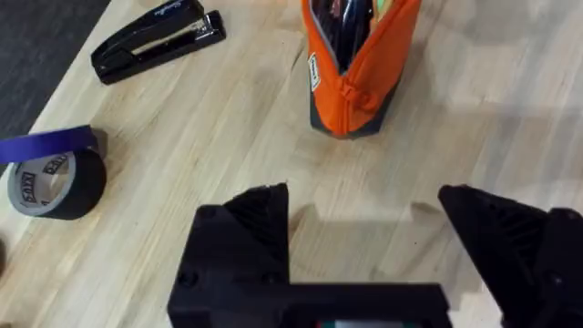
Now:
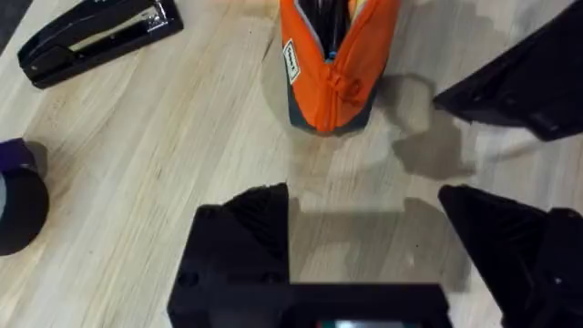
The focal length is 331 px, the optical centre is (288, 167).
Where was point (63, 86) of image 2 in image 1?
[124, 83]
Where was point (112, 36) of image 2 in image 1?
[166, 43]
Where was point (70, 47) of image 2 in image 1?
[132, 51]
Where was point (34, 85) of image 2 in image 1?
[101, 81]
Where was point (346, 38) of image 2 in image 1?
[358, 55]
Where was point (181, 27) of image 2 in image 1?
[224, 37]
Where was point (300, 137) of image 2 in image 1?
[318, 138]
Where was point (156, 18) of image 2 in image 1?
[203, 29]
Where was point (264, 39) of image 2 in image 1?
[295, 50]
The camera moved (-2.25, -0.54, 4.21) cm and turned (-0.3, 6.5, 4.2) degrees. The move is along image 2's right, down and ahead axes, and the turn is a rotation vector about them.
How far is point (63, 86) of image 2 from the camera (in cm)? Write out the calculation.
Match in image 1: (124, 83)
Lens distortion: small
Without the rotation = (124, 83) rotated by (0.3, -6.5, -4.2) degrees = (68, 90)
Shift in x = 68 − 63 = 5 px, too small to triangulate
Depth ≈ 38.4 cm
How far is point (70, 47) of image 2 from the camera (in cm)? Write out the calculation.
Match in image 1: (132, 51)
Lens distortion: small
Without the rotation = (132, 51) rotated by (0.3, -6.5, -4.2) degrees = (74, 55)
Shift in y = 55 − 47 = 8 px, too small to triangulate
Depth ≈ 37.0 cm
